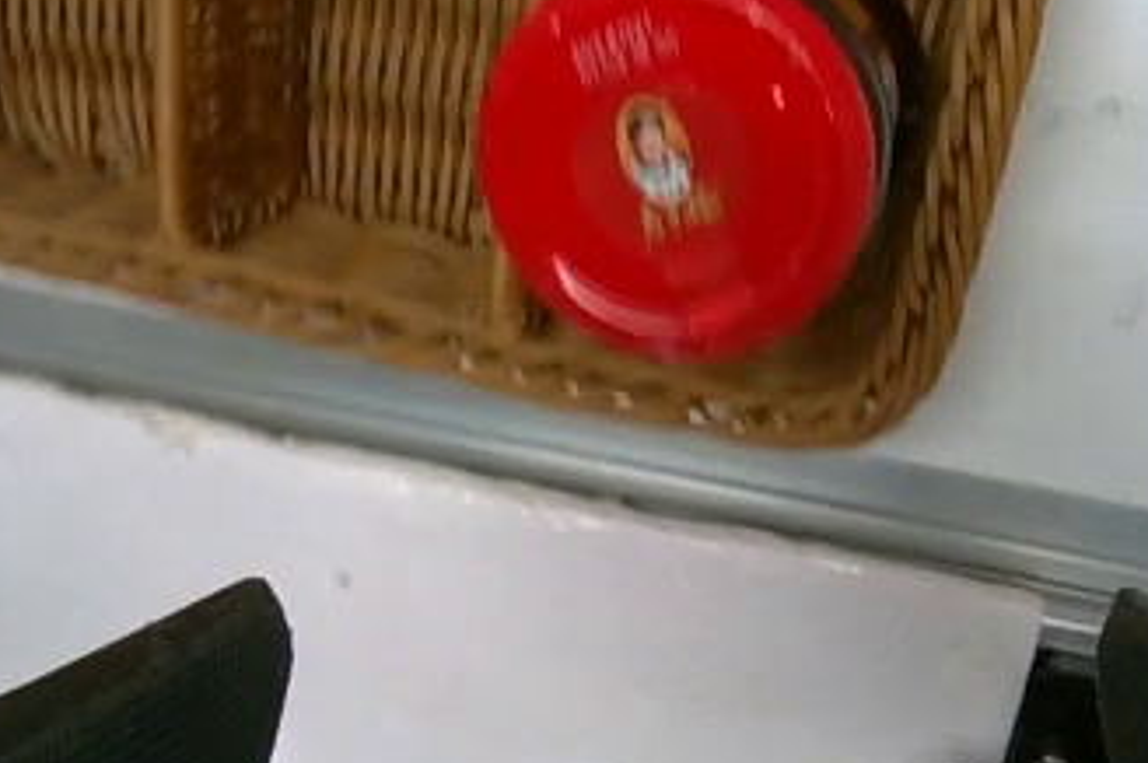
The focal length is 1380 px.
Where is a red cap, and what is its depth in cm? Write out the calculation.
Position in the image: (680, 134)
Edges: (524, 27), (838, 284)
Apparent span = sqrt((838 - 524)**2 + (284 - 27)**2) = 406 px
Actual span ~ 6.4 cm
Depth = focal length * actual span / apparent span = 1380 * 6.4 / 406 = 21.8 cm
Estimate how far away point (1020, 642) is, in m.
0.41
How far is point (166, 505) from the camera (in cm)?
44.0
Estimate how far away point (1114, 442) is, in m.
0.38
